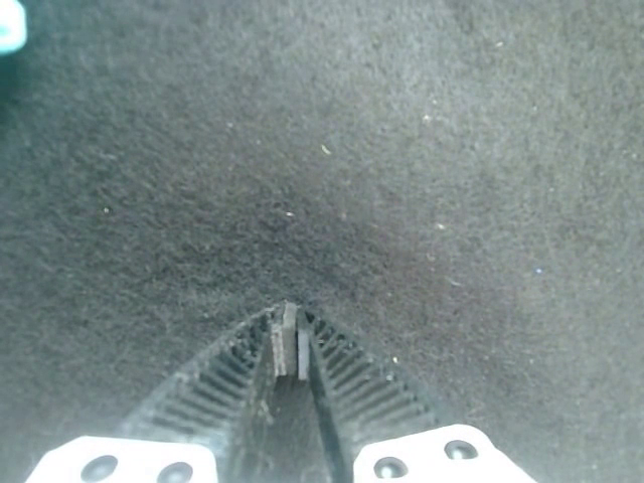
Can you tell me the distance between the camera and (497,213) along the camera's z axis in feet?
0.445

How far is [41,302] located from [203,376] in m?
0.059

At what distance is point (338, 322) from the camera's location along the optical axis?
13.8cm

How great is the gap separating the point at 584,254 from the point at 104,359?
148 mm

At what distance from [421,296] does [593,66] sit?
0.267 ft

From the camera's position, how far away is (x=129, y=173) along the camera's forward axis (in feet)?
0.413

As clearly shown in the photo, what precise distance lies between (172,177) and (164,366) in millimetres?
56

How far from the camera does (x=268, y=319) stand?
0.429ft

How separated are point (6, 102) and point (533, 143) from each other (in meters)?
0.146

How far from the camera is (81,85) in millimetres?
121

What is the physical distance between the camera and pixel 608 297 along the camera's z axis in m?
0.143

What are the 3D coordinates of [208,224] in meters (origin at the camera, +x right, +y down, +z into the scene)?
(-0.036, -0.005, 0.130)

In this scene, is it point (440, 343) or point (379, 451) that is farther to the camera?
point (440, 343)

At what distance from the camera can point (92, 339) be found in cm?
13.3

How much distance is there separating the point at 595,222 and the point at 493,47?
6.1 centimetres

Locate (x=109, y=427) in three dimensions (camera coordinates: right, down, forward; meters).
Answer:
(-0.068, 0.056, 0.139)

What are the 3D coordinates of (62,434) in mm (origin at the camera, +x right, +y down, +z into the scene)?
(-82, 58, 138)

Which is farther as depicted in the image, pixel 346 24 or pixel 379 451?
pixel 346 24

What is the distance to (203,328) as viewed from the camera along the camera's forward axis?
0.134m

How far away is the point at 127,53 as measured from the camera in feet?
0.394
